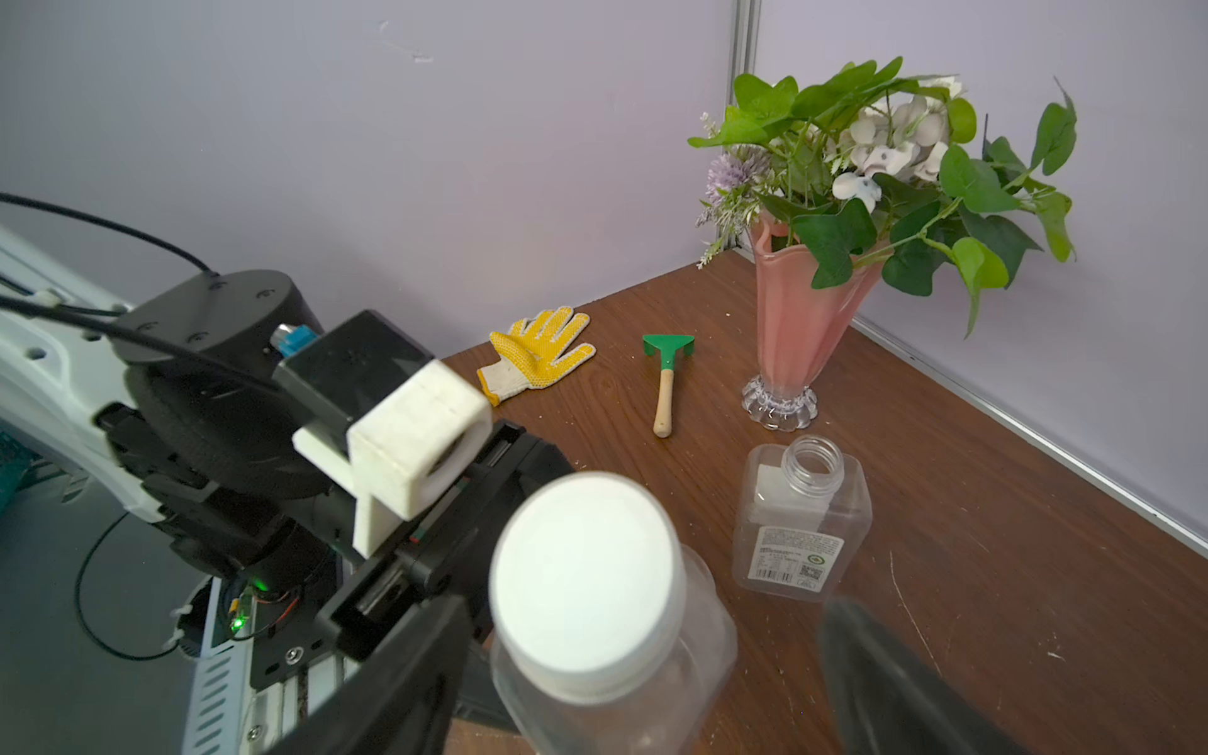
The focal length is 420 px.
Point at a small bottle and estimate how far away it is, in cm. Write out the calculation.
Position in the image: (803, 525)
Opposite edges: (740, 505), (868, 529)
Apparent size = sqrt((868 - 740)^2 + (529 - 505)^2) = 130 px
Actual size: about 9.2 cm
Depth = focal length * actual size / apparent size = 420 * 9.2 / 130 = 29.7 cm
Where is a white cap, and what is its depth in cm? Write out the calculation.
Position in the image: (589, 562)
Opposite edges: (491, 602), (684, 574)
Apparent size = sqrt((684 - 491)^2 + (602 - 574)^2) = 195 px
Actual size: about 3.5 cm
Depth = focal length * actual size / apparent size = 420 * 3.5 / 195 = 7.5 cm
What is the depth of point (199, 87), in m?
0.43
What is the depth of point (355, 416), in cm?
10.8
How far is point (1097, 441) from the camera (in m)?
0.45
